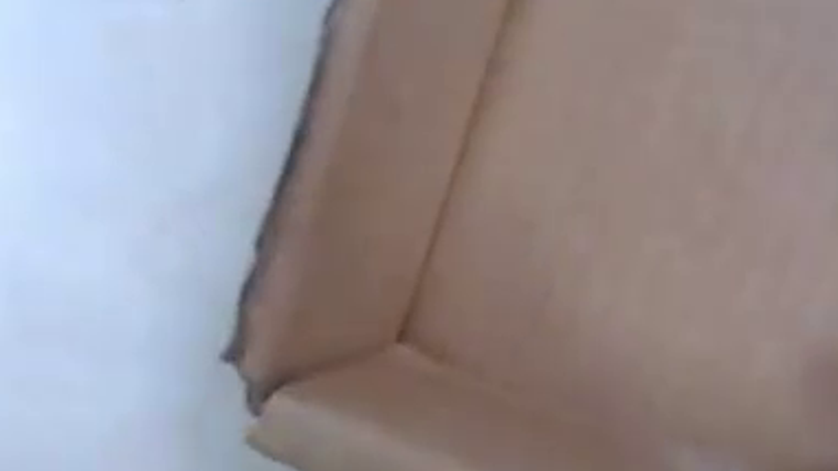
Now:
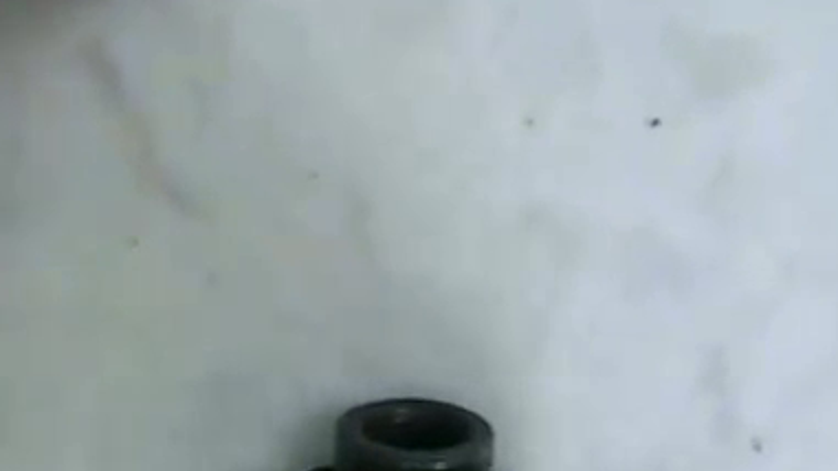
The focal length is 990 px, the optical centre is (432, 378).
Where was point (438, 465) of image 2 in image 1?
moved
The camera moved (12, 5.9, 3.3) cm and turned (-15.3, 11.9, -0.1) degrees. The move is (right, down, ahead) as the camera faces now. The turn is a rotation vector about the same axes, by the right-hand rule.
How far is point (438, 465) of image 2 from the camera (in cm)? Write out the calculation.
Same point in image 1: it moved, so can't triangulate
Depth by eye ≈ 11.7 cm
